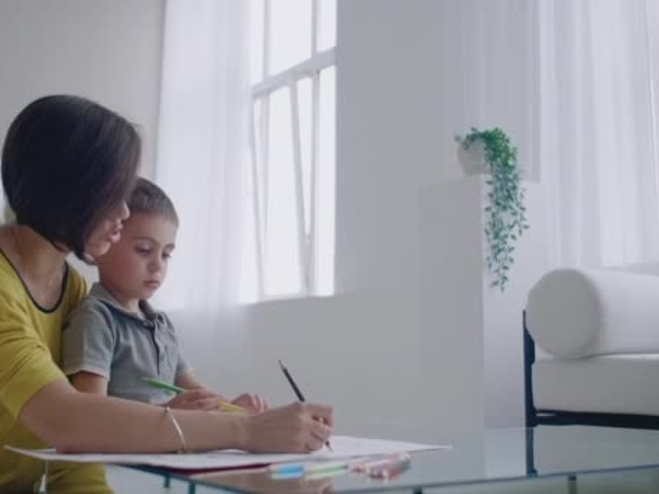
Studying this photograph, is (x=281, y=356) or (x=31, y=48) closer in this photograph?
(x=281, y=356)

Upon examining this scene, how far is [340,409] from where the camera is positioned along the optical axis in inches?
187

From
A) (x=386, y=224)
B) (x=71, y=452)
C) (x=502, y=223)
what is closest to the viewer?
(x=71, y=452)

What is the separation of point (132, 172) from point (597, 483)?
1.06 m

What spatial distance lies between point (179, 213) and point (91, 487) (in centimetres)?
518

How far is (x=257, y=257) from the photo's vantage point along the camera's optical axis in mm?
5738

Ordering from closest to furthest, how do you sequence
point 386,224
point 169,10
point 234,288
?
point 386,224 < point 234,288 < point 169,10

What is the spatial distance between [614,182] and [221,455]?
9.82 feet

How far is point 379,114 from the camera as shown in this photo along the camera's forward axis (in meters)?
4.79

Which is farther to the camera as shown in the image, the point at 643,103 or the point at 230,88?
the point at 230,88

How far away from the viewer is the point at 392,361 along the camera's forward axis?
443 cm

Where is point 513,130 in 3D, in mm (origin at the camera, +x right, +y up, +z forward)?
(793, 502, 3835)

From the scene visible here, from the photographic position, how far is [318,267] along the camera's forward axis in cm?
537

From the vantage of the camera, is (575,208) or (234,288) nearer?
(575,208)

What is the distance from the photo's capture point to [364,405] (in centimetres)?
455

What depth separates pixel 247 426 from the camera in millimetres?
917

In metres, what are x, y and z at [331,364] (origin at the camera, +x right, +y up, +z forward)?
(0.01, -0.65, 4.83)

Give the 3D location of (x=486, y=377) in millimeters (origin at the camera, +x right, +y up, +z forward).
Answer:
(588, -491, 3335)

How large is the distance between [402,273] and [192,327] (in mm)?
1956

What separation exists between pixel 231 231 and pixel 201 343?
0.79 meters

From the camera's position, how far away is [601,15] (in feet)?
12.1

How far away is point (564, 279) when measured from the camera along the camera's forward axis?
2.63 m

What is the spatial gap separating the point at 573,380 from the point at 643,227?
1090 millimetres
